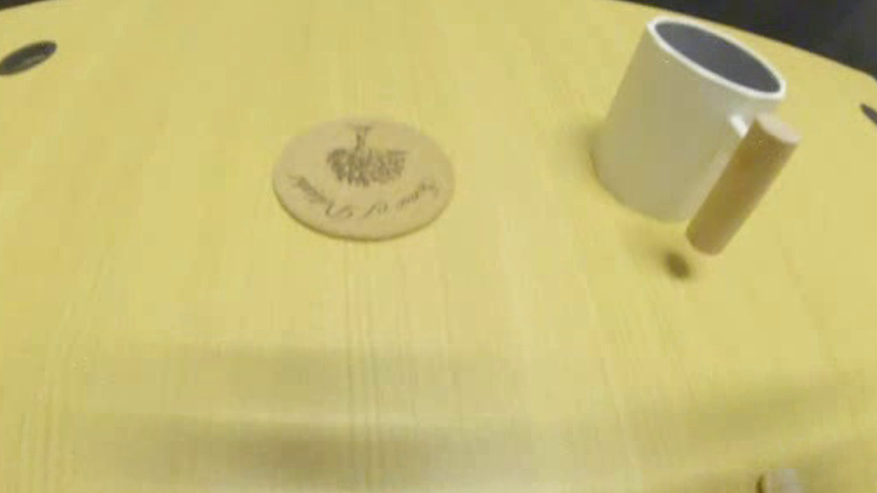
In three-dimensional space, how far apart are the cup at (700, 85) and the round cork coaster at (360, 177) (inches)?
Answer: Roughly 7.1 in.
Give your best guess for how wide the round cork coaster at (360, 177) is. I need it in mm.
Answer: Roughly 93 mm.
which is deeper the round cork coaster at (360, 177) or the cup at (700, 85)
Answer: The round cork coaster.
